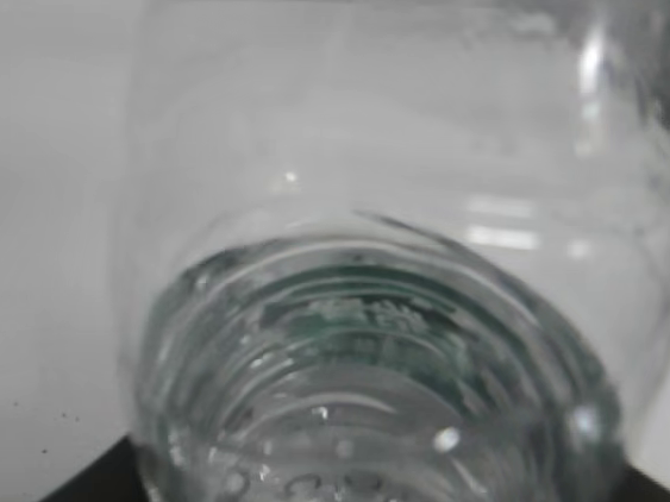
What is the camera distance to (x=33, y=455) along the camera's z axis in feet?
0.549

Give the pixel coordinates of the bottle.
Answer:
(399, 337)

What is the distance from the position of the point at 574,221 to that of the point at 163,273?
189 mm

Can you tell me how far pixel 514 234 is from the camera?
0.886 ft

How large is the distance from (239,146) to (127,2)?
0.910 ft

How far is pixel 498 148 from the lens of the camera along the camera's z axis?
0.328 metres

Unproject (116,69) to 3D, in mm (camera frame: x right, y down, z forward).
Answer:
(-145, -120, 389)

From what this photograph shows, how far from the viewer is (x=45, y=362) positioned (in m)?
0.194

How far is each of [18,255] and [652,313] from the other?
0.253m

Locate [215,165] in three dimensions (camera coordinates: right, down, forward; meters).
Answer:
(-0.061, -0.043, 0.298)

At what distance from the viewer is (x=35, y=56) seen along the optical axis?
399mm

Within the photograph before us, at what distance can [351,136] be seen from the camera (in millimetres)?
326

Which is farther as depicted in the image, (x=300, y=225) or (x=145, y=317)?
(x=300, y=225)

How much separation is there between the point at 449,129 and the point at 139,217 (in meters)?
0.179

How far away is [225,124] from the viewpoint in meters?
0.326

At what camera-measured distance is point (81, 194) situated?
0.891 ft

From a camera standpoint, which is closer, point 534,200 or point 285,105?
point 534,200

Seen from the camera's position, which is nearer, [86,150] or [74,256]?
[74,256]
